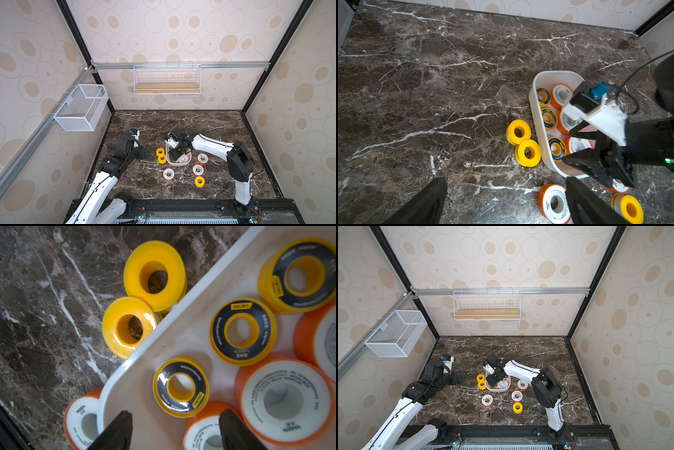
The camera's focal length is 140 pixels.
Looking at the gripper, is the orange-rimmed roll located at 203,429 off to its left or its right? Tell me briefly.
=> Looks like right.
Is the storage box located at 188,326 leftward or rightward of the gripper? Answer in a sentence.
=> It's right for the storage box located at 188,326.
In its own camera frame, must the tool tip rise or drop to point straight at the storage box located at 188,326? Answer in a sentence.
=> Camera frame says up.
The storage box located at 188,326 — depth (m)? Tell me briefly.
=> Somewhere near 0.144 m.
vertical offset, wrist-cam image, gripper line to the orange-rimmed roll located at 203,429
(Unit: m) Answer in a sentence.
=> I'd say 0.042 m down.
